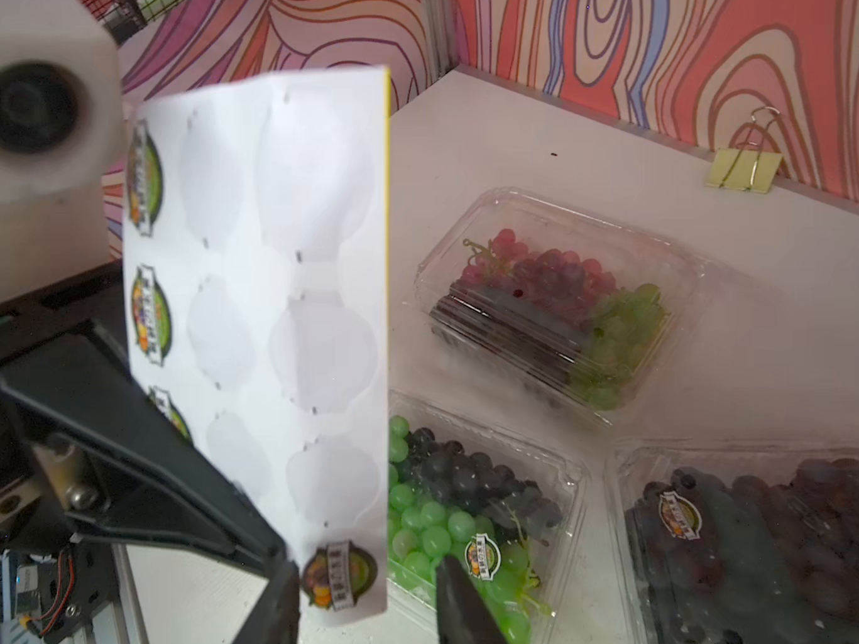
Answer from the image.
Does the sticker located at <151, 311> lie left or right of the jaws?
left
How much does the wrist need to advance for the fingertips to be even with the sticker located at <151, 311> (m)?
0.034
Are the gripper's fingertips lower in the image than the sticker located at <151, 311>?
yes
